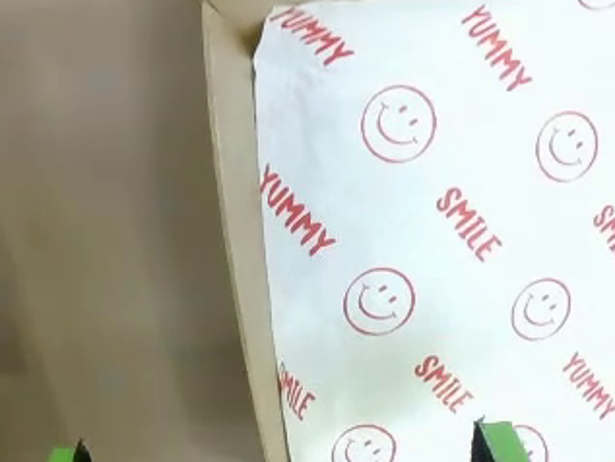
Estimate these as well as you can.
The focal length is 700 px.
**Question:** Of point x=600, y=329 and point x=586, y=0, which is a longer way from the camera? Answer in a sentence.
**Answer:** Point x=600, y=329 is further away.

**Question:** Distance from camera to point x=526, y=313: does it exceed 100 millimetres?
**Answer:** Yes.

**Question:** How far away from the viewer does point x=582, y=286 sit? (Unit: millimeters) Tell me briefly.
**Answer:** Close to 182 millimetres.

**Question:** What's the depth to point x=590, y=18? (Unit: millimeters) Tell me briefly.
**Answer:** Close to 158 millimetres.

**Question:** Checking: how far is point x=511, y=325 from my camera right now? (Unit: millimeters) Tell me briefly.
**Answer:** 181 millimetres from the camera.

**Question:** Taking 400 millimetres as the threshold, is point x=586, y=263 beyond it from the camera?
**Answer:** No.

